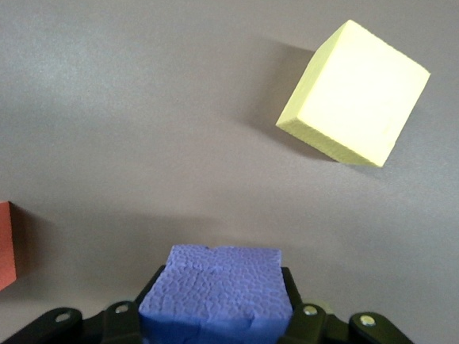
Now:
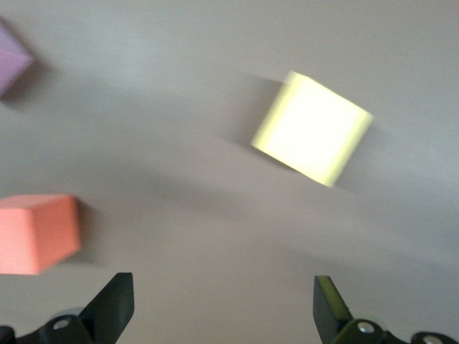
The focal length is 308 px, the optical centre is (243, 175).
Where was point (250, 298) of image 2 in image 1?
hidden
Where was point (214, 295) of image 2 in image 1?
hidden
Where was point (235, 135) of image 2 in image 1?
[249, 116]
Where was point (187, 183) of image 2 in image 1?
[182, 180]
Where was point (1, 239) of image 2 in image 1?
out of view
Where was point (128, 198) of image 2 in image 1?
[94, 203]
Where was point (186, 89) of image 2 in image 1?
[185, 52]
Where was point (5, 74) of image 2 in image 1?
out of view
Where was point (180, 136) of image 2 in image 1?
[174, 116]
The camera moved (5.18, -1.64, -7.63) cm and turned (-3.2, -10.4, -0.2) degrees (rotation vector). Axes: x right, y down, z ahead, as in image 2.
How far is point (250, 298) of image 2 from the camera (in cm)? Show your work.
Match in image 1: hidden, so can't triangulate
Depth ≈ 31.4 cm
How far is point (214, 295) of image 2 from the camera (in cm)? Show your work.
Match in image 1: hidden, so can't triangulate
Depth ≈ 31.8 cm
